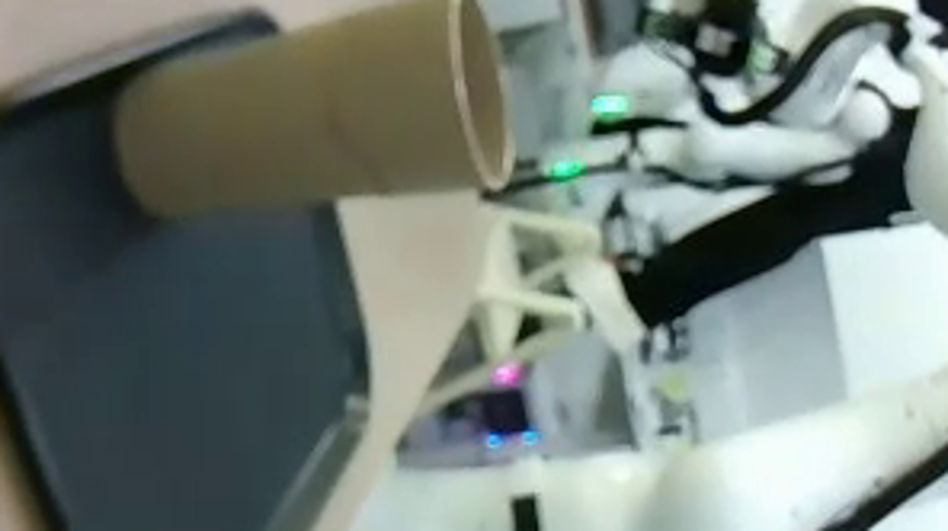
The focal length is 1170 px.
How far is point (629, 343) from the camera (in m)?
2.35
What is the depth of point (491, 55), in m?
0.51
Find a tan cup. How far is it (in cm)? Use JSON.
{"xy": [369, 103], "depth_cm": 45.0}
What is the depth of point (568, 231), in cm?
227.3
